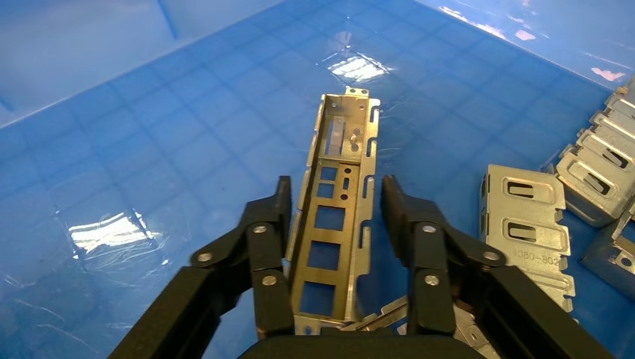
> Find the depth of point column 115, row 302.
14.9 centimetres
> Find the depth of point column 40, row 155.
19.9 centimetres
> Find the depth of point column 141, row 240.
16.6 centimetres
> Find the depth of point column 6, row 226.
17.2 centimetres
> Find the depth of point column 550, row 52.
23.8 centimetres
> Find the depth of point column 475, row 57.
24.6 centimetres
